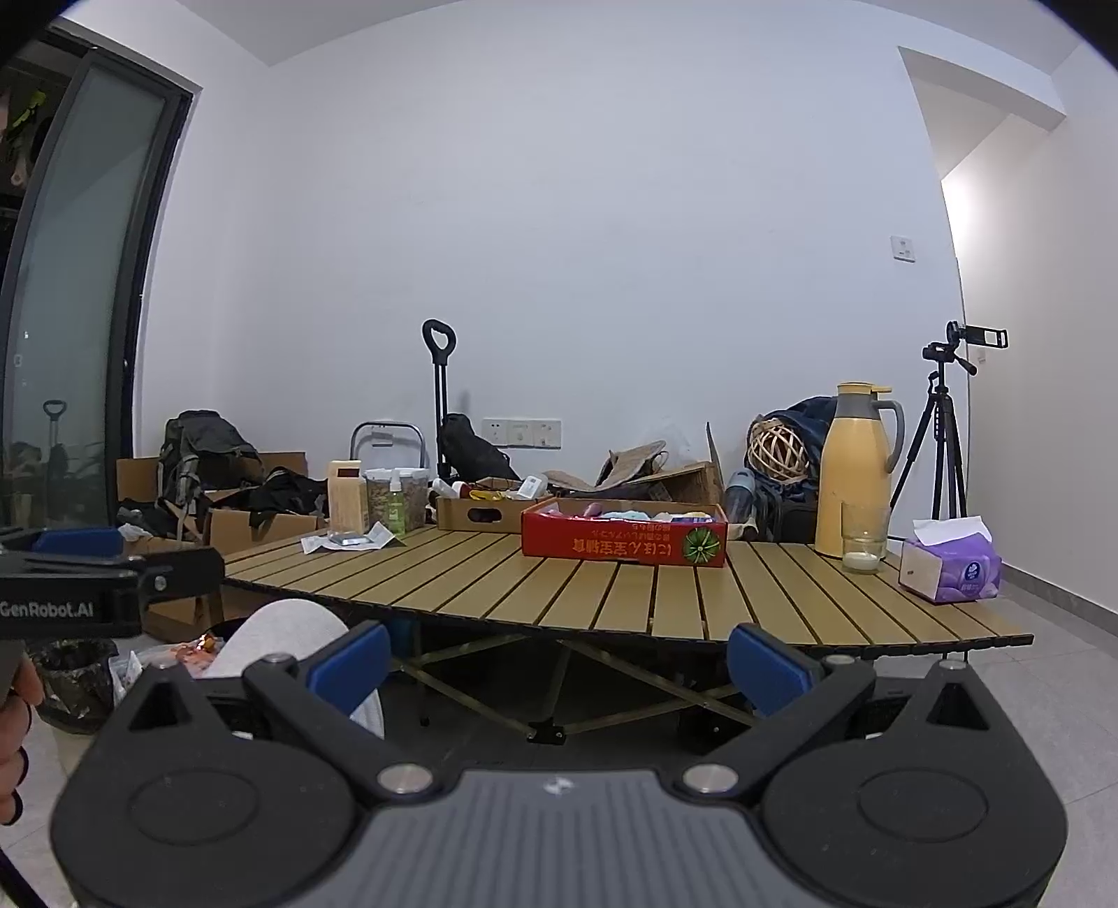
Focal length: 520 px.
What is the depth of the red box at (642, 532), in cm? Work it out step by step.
Physical size ≈ 31.9 cm
Edge pixels: (521, 527), (726, 536)
Size in pixels = sqrt((726 - 521)^2 + (536 - 527)^2) = 205 px
Depth = focal length * physical size / size in pixels = 520 * 31.9 / 205 = 80.9 cm
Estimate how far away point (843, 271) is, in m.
1.356
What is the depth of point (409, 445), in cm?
170.0
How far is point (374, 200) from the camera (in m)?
1.612
